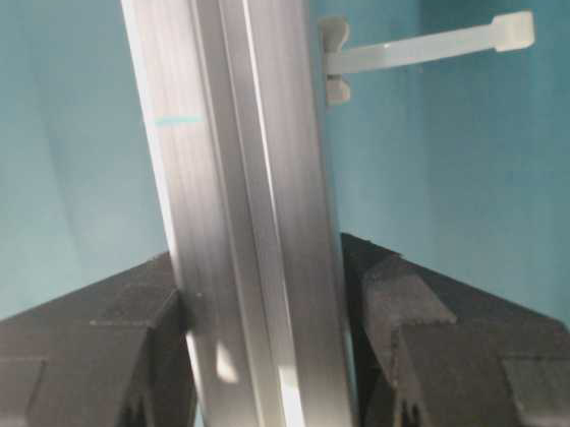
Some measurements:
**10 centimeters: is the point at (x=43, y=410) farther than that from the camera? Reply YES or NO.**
NO

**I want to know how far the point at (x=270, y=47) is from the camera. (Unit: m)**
0.111

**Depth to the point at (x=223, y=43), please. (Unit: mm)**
112

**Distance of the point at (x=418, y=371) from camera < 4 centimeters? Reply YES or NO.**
NO

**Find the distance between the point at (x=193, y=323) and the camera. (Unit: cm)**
12.3

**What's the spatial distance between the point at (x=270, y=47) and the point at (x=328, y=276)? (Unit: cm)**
4.2

